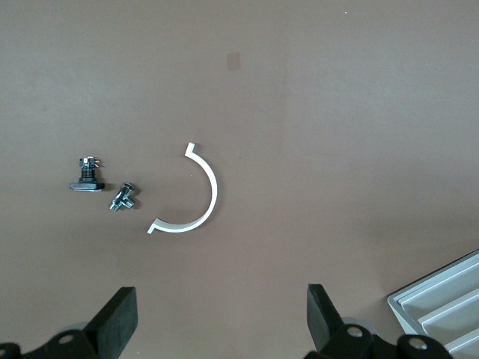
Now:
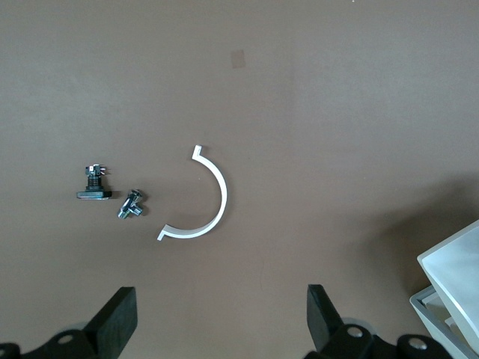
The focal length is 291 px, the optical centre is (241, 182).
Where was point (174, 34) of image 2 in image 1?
[173, 33]
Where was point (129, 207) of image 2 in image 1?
[121, 200]
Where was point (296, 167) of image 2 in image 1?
[285, 169]
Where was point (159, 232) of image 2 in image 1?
[149, 226]
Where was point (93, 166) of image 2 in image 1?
[88, 158]
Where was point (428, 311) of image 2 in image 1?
[404, 311]
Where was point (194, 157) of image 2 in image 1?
[187, 154]
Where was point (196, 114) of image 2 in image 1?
[191, 112]
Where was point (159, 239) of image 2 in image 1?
[149, 232]
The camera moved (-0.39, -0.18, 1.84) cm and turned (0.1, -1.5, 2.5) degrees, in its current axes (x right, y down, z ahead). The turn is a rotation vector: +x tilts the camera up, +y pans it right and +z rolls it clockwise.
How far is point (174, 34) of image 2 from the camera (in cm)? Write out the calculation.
Match in image 1: (173, 33)
Lens distortion: small
Without the rotation = (173, 33) rotated by (-0.1, 1.5, -2.5) degrees = (175, 37)
Shift in y = 37 - 34 = 3 px, too small to triangulate
Estimated depth ≈ 50.2 cm
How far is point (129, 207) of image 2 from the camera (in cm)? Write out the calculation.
Match in image 1: (121, 200)
Lens distortion: small
Without the rotation = (121, 200) rotated by (-0.1, 1.5, -2.5) degrees = (131, 205)
Shift in x = 131 - 129 = 2 px, too small to triangulate
Estimated depth ≈ 54.8 cm
